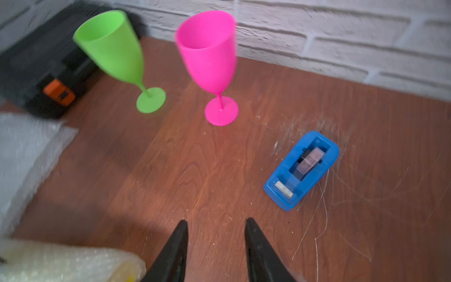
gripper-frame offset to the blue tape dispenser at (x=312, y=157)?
right by 13.1 cm; down by 3.3 cm; forward by 12.6 cm
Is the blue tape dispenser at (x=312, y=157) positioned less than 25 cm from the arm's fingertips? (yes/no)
yes
